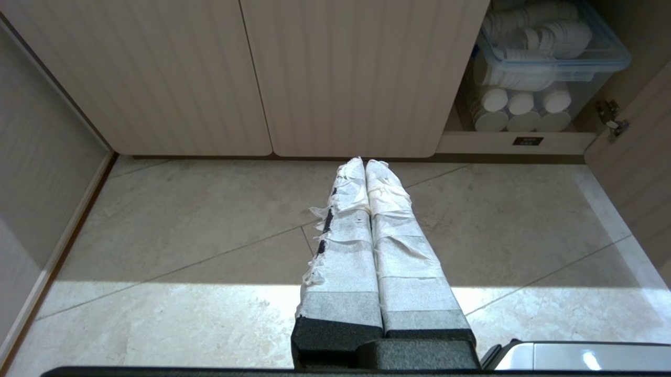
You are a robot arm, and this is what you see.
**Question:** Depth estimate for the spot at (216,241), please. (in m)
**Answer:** 0.835 metres

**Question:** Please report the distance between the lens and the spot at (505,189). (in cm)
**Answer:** 92.8 centimetres

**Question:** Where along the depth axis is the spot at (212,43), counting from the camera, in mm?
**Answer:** 645 millimetres

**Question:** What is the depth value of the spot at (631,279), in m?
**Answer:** 0.777 metres

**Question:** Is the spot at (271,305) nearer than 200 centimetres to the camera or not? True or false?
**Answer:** true

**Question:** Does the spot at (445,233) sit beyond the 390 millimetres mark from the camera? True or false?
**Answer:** true

